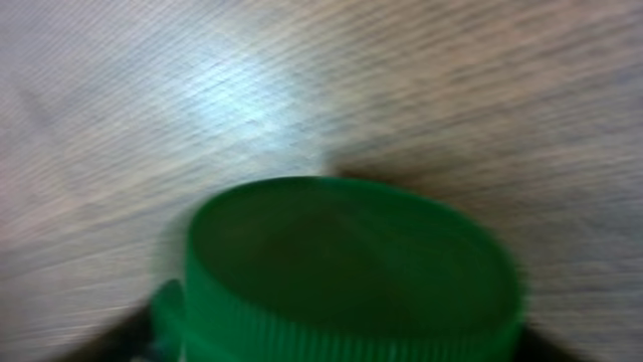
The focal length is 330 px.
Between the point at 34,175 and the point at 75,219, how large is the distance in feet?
0.114

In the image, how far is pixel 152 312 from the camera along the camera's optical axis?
0.074m

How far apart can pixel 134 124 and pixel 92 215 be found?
6.1 centimetres

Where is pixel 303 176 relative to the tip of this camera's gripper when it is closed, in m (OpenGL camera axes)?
(-0.005, 0.035, -0.010)

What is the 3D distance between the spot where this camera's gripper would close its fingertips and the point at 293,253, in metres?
0.032

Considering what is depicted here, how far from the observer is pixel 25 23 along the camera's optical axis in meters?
0.143

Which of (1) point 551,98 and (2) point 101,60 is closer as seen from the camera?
(1) point 551,98

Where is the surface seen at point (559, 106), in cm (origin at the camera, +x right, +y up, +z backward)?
(5.6, 1.8, -7.6)

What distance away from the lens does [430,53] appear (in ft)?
0.275

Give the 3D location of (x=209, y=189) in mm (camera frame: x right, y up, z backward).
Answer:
(-43, -3, -125)

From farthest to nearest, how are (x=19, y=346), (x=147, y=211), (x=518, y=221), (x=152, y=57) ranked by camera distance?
(x=19, y=346), (x=147, y=211), (x=152, y=57), (x=518, y=221)

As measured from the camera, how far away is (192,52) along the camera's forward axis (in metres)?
0.113

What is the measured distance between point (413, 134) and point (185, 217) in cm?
9.7

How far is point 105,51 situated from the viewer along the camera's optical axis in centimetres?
12.9

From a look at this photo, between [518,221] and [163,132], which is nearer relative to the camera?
[518,221]

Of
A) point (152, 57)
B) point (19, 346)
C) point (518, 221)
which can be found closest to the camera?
point (518, 221)

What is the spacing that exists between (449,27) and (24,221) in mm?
239

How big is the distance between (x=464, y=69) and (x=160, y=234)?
0.134 meters

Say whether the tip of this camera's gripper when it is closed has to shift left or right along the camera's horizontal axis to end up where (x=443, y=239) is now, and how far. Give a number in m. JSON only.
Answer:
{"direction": "right", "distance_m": 0.031}

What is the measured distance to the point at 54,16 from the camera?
13.5 centimetres

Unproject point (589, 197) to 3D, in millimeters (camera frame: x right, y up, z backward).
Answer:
(65, -4, -78)

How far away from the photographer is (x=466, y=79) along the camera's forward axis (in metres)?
0.082

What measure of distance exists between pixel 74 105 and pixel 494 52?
166mm

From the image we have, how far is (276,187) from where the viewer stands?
0.318 ft

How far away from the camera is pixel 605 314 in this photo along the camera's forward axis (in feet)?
0.273

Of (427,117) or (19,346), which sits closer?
(427,117)

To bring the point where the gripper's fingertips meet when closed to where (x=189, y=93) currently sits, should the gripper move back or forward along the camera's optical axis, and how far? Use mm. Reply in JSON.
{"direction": "forward", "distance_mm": 22}
